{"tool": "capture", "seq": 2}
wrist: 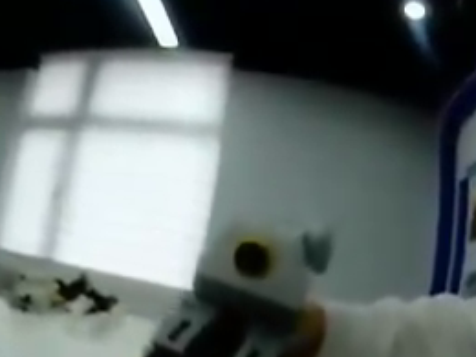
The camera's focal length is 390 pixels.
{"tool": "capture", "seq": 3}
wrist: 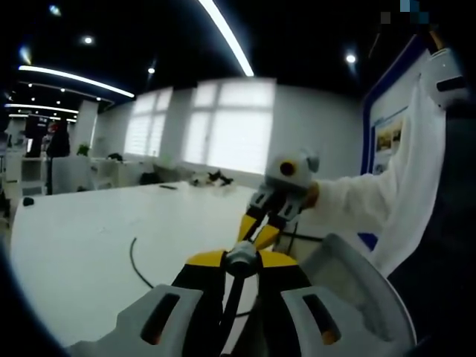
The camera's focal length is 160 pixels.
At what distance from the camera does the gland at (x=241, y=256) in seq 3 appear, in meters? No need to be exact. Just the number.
0.1
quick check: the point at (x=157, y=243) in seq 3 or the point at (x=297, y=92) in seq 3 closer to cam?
point at (x=157, y=243) in seq 3
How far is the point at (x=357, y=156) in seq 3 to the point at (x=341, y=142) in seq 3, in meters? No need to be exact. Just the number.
0.4
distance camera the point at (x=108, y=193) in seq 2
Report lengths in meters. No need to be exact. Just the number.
2.6
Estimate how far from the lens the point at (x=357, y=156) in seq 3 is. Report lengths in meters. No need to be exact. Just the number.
2.1
